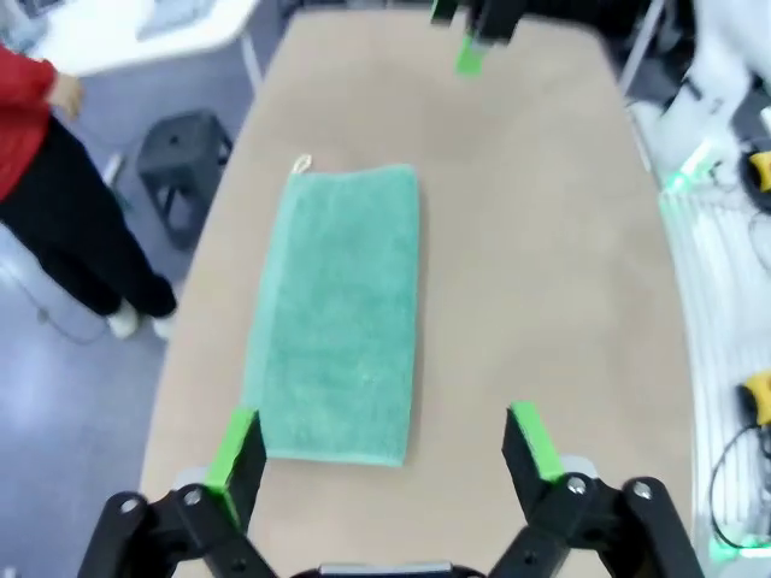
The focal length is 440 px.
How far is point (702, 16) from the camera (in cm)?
47.4
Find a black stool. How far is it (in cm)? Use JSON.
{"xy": [187, 158], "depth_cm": 122.0}
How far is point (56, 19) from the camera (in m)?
0.967
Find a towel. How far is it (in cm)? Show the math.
Pixel: (339, 313)
Edges: (257, 306), (415, 317)
Size in the image = √((415 − 257)² + (317 − 306)²) = 158 px
True size ≈ 17.6 cm
Distance = focal length × true size ÷ size in the image = 440 × 17.6 ÷ 158 = 49.0 cm
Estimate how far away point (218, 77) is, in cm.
204.1
